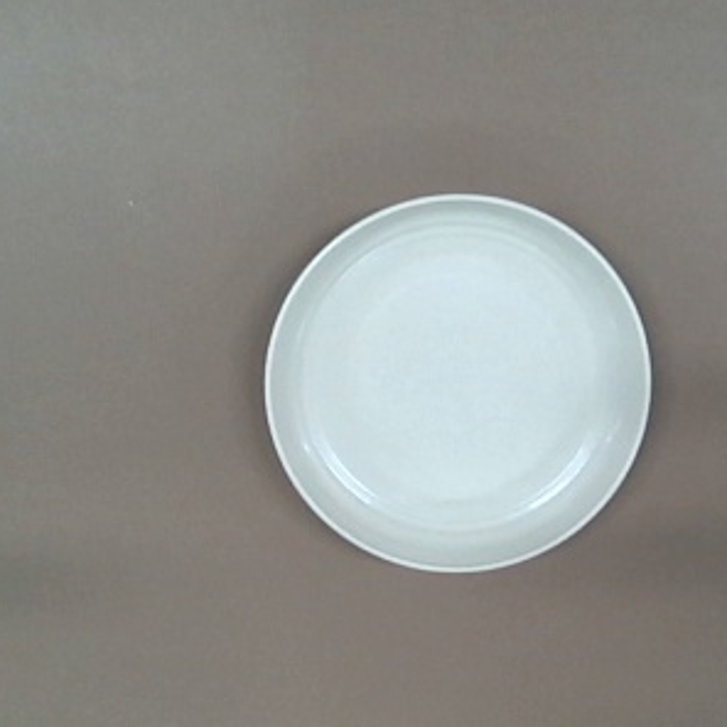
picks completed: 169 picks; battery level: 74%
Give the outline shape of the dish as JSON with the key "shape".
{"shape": "round"}

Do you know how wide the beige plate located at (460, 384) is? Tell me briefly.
Best guess: 20.0 cm.

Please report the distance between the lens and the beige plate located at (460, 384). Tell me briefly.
Close to 50.6 cm.

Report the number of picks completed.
169 picks

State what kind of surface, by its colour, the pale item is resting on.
On a plain brownish-grey surface

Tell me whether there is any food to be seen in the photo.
No, there is no food in view.

